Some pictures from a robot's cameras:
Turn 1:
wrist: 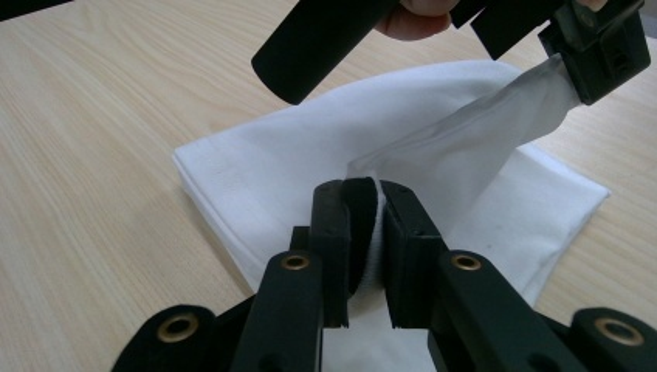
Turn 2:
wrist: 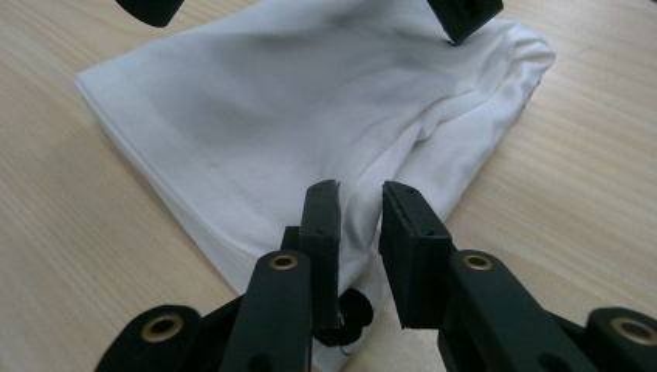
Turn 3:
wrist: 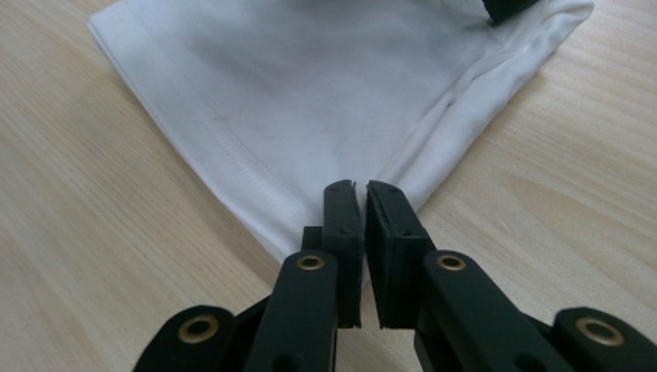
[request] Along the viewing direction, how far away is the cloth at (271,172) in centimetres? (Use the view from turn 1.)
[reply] 19.9 centimetres
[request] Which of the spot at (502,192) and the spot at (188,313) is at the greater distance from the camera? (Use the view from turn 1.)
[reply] the spot at (502,192)
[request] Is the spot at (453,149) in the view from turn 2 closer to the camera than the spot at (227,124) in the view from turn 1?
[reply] yes
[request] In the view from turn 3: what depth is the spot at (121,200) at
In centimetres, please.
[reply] 14.5 centimetres
